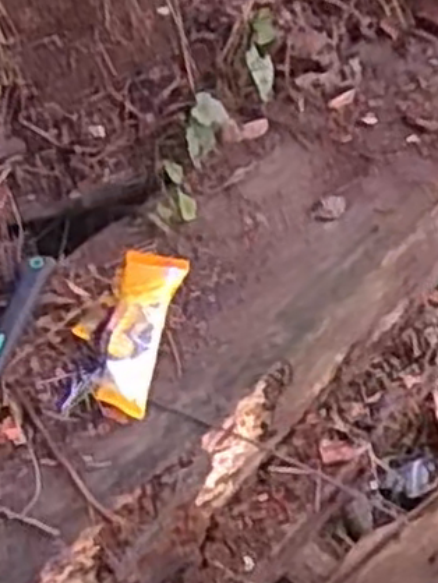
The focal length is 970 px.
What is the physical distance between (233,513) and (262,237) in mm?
271

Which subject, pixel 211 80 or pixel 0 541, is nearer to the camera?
pixel 0 541

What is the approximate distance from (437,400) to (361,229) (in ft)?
1.011

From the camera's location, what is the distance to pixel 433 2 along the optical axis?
4.244ft

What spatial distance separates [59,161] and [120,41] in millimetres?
176

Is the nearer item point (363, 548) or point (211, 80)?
point (363, 548)

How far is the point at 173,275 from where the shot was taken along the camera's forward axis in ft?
2.870

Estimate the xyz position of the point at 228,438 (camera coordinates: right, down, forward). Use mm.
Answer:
(7, 125, 824)

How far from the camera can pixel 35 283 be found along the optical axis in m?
0.866

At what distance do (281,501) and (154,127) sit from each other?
424 mm

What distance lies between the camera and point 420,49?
1.244m

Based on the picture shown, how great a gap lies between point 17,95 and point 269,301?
0.322 meters

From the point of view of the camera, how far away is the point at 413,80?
3.941ft

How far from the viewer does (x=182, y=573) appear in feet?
2.749

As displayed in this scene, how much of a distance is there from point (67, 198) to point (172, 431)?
30.6 centimetres

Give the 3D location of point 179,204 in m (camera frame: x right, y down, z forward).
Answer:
(-0.041, -0.087, 0.980)

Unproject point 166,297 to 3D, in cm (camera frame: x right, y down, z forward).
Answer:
(-4.7, 0.6, 85.7)

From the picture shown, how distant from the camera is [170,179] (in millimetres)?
1005

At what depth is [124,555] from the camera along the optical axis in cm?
73.5

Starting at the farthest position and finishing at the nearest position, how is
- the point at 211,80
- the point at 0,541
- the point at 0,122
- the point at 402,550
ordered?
the point at 211,80, the point at 0,122, the point at 402,550, the point at 0,541

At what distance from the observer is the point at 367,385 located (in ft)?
3.332

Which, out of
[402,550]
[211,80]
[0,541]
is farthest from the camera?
[211,80]

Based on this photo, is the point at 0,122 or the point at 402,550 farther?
the point at 0,122
